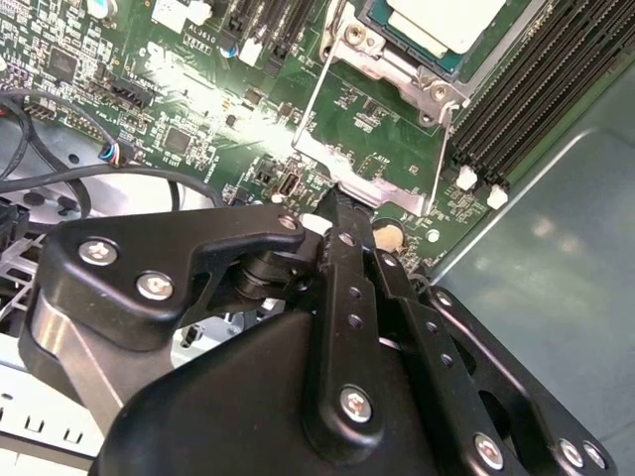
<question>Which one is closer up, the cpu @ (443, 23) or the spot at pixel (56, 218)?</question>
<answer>The cpu @ (443, 23).</answer>
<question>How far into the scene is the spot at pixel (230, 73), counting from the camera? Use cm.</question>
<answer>It's 17.9 centimeters away.</answer>
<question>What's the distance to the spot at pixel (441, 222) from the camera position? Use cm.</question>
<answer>About 22.2 centimeters from the camera.</answer>
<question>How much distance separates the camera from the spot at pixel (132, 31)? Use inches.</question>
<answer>6.7 inches, roughly.</answer>
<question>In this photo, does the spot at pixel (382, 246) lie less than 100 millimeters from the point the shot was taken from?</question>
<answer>no</answer>
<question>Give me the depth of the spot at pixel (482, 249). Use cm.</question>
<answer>About 21.3 centimeters from the camera.</answer>
